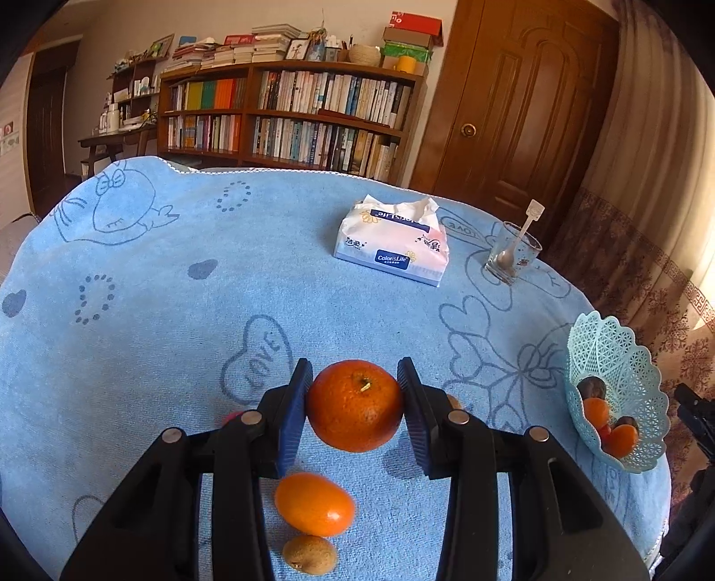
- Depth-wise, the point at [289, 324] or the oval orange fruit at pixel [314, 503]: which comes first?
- The oval orange fruit at pixel [314, 503].
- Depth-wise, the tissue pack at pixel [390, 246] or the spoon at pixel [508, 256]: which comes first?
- The tissue pack.
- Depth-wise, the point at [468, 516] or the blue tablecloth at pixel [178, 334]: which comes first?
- The point at [468, 516].
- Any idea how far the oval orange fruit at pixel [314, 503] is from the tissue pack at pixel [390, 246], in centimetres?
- About 24.9 cm.
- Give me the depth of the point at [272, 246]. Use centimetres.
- About 30.2 cm.
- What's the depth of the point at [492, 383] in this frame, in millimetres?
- About 225 mm.
